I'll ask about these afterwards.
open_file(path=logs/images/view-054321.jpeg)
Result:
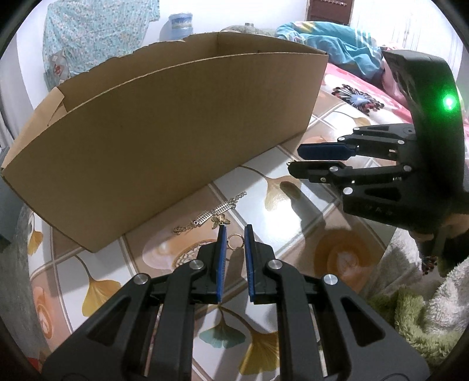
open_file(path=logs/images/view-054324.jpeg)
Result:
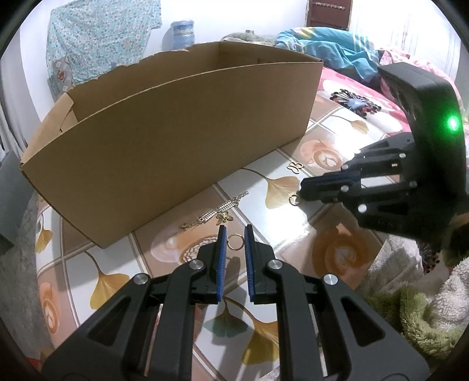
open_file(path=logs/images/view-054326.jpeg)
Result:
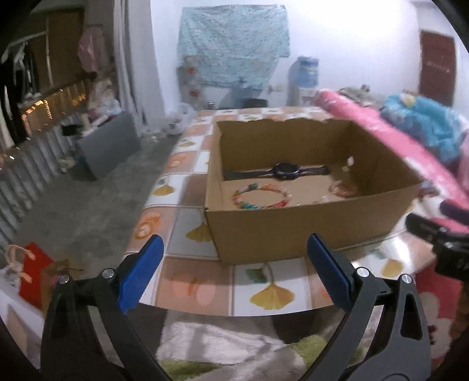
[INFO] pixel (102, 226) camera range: 84.8 centimetres
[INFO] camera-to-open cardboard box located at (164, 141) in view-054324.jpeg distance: 10.9 centimetres
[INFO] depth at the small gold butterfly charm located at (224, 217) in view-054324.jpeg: 15.8 centimetres
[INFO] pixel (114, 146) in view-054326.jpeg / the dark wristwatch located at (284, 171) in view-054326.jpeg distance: 150.0 centimetres
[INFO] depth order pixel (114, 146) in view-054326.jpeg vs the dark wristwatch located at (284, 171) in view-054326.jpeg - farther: Pixel (114, 146) in view-054326.jpeg
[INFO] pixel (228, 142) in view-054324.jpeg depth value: 15.2 centimetres
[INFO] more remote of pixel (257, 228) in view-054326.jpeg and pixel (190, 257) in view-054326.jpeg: Pixel (190, 257) in view-054326.jpeg
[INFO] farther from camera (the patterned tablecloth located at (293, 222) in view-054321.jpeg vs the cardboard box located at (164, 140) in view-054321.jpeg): The patterned tablecloth
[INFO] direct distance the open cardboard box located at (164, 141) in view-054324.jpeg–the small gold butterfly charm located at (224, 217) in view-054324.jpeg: 8.4 centimetres
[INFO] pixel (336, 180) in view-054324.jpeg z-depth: 14.5 centimetres
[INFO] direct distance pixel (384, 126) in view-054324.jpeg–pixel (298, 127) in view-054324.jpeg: 21.8 centimetres
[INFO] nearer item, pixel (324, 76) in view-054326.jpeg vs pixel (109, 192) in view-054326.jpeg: Pixel (109, 192) in view-054326.jpeg
